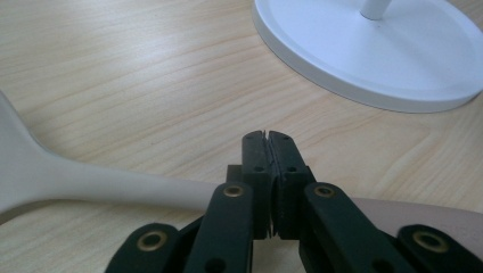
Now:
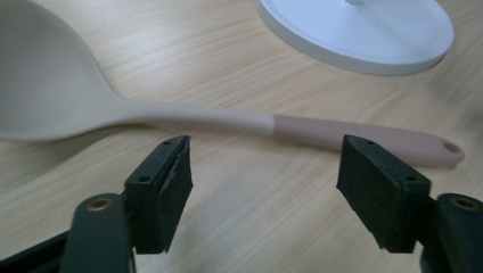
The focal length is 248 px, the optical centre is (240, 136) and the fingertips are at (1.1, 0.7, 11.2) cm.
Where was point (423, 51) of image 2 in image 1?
[459, 83]
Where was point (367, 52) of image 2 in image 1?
[390, 84]
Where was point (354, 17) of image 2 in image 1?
[372, 35]
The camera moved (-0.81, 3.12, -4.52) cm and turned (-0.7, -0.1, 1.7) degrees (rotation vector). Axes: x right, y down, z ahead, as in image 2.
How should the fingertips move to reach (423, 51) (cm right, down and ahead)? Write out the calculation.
In image 1: (459, 83)
Lens distortion: small
With the camera's turn undone = (459, 83) rotated by (0.7, 0.1, -1.7) degrees = (459, 73)
Shift in x = 459 − 423 = 36 px
Pixels from centre = 459 − 240 = 219 px
Depth = (focal length × move right − pixels from centre × move ahead) ÷ shift = (248 × (-0.81) − 219 × (-4.52)) ÷ 36 = (-200.88 − (-989.88)) ÷ 36 = 789 ÷ 36 = 21.9 cm
Right of the camera ≈ 16.4 cm
Down from the camera ≈ -7.6 cm
From the fingertips = (right, down, depth) − fingertips = (16.4, -7.6, 21.9) − (1.1, 0.7, 11.2) = (15.3, -8.3, 10.7) cm
Between the fingers? no
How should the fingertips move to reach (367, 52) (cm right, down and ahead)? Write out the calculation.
In image 1: (390, 84)
Lens distortion: small
With the camera's turn undone = (390, 84) rotated by (0.7, 0.1, -1.7) degrees = (389, 76)
Shift in y = 76 − 52 = 24 px
Pixels from centre = 76 − 136 = -60 px
Depth = (focal length × move down − pixels from centre × move ahead) ÷ shift = (248 × 3.12 − (-60) × (-4.52)) ÷ 24 = (773.76 − 271.2) ÷ 24 = 502.56 ÷ 24 = 20.9 cm
Right of the camera = (x − centre x) × depth ÷ focal length = (367 − 240) × 20.9 ÷ 248 = 10.7 cm
Down from the camera = (y − centre y) × depth ÷ focal length = (52 − 136) × 20.9 ÷ 248 = -7.1 cm
From the fingertips = (right, down, depth) − fingertips = (10.7, -7.1, 20.9) − (1.1, 0.7, 11.2) = (9.6, -7.8, 9.7) cm
Between the fingers? no
